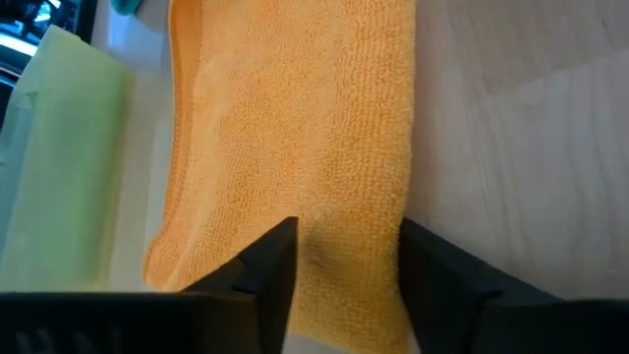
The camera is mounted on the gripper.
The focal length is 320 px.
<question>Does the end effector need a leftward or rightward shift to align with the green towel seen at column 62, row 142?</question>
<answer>Left</answer>
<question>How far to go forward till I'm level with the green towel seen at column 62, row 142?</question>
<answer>Approx. 7 in</answer>
